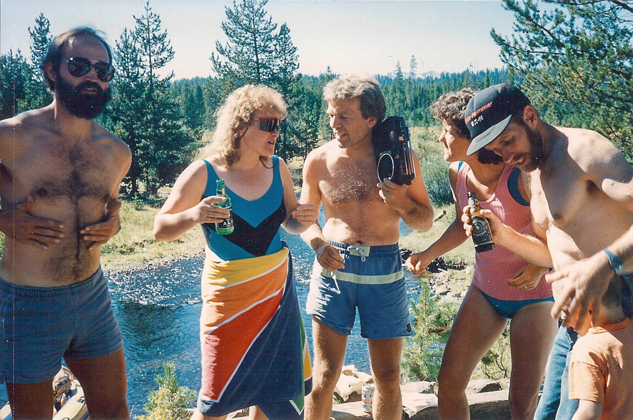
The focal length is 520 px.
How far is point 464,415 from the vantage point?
2.88 meters

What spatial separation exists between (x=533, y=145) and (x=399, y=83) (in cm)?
2189

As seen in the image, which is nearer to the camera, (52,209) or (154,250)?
(52,209)

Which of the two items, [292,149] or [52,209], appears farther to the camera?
[292,149]

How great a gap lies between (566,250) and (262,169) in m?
1.56

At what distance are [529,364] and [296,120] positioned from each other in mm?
9037

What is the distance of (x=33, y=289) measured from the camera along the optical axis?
2.40m

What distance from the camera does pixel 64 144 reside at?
251 centimetres

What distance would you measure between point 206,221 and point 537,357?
186cm

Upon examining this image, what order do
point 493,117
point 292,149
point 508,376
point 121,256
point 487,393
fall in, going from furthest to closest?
point 121,256 → point 292,149 → point 508,376 → point 487,393 → point 493,117

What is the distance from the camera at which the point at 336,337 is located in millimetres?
3033

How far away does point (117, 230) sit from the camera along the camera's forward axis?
2633 millimetres

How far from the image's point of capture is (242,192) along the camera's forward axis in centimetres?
270

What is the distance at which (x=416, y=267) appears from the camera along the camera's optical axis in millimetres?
3096

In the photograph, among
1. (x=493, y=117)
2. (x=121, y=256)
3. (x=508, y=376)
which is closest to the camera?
(x=493, y=117)

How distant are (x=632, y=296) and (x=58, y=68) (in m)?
2.77

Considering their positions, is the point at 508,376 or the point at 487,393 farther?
the point at 508,376

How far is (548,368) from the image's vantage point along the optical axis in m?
2.55

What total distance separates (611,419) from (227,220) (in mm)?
1898

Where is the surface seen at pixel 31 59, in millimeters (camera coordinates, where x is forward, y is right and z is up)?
(4148, -2266, 1197)

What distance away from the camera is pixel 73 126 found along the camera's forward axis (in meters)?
2.54

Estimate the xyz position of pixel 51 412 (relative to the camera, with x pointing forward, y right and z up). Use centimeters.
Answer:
(244, -124, -95)

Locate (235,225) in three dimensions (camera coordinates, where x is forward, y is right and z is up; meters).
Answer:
(2.66, -0.41, -0.08)
